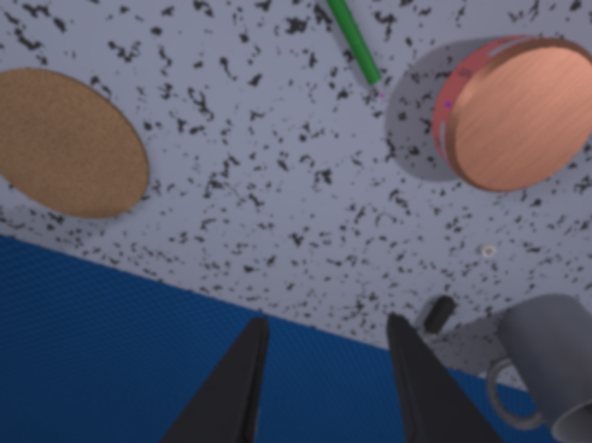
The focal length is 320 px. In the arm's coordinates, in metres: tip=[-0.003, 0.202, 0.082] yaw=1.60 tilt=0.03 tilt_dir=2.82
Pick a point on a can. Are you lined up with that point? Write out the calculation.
Can: pixel (516, 111)
Spot straight below the gripper: (323, 162)
Error right in the picture: about 0.103 m
Error up in the picture: about 0.042 m
Picture right, in the arm's axes = (cos(yaw), sin(yaw)) = (cos(1.60), sin(1.60)) = (-0.029, 1.000)
Picture up, in the arm's axes = (-sin(yaw), cos(yaw)) = (-1.000, -0.029)
Move = error right * picture right + error up * picture up = 0.103 * (-0.029, 1.000) + 0.042 * (-1.000, -0.029) = (-0.045, 0.102) m
Target = tip + move = (-0.003, 0.202) + (-0.045, 0.102) = (-0.048, 0.304) m
Distance to move = sqrt((-0.045)^2 + 0.102^2) = 0.111 m
Lined up (within 0.02 m)? 0.111 >= 0.02, so no
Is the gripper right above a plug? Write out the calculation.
Plug: pixel (437, 316)
Spot straight below the gripper: (323, 162)
Error right in the picture: about 0.103 m
Error up in the picture: about -0.147 m
Picture right, in the arm's axes = (cos(yaw), sin(yaw)) = (cos(1.60), sin(1.60)) = (-0.029, 1.000)
Picture up, in the arm's axes = (-sin(yaw), cos(yaw)) = (-1.000, -0.029)
Move = error right * picture right + error up * picture up = 0.103 * (-0.029, 1.000) + (-0.147) * (-1.000, -0.029) = (0.144, 0.107) m
Target = tip + move = (-0.003, 0.202) + (0.144, 0.107) = (0.141, 0.309) m
Distance to move = sqrt(0.144^2 + 0.107^2) = 0.179 m
Lined up (within 0.02 m)? 0.179 >= 0.02, so no
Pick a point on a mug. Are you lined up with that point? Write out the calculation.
Mug: pixel (572, 374)
Spot straight below the gripper: (323, 162)
Error right in the picture: about 0.188 m
Error up in the picture: about -0.146 m
Picture right, in the arm's axes = (cos(yaw), sin(yaw)) = (cos(1.60), sin(1.60)) = (-0.029, 1.000)
Picture up, in the arm's axes = (-sin(yaw), cos(yaw)) = (-1.000, -0.029)
Move = error right * picture right + error up * picture up = 0.188 * (-0.029, 1.000) + (-0.146) * (-1.000, -0.029) = (0.141, 0.192) m
Target = tip + move = (-0.003, 0.202) + (0.141, 0.192) = (0.138, 0.394) m
Distance to move = sqrt(0.141^2 + 0.192^2) = 0.238 m
Lined up (within 0.02 m)? 0.238 >= 0.02, so no
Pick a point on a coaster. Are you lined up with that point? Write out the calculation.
Coaster: pixel (61, 143)
Spot straight below the gripper: (323, 162)
Error right in the picture: about -0.167 m
Error up in the picture: about 0.016 m
Picture right, in the arm's axes = (cos(yaw), sin(yaw)) = (cos(1.60), sin(1.60)) = (-0.029, 1.000)
Picture up, in the arm's axes = (-sin(yaw), cos(yaw)) = (-1.000, -0.029)
Move = error right * picture right + error up * picture up = -0.167 * (-0.029, 1.000) + 0.016 * (-1.000, -0.029) = (-0.011, -0.167) m
Target = tip + move = (-0.003, 0.202) + (-0.011, -0.167) = (-0.014, 0.035) m
Distance to move = sqrt((-0.011)^2 + (-0.167)^2) = 0.167 m
Lined up (within 0.02 m)? 0.167 >= 0.02, so no
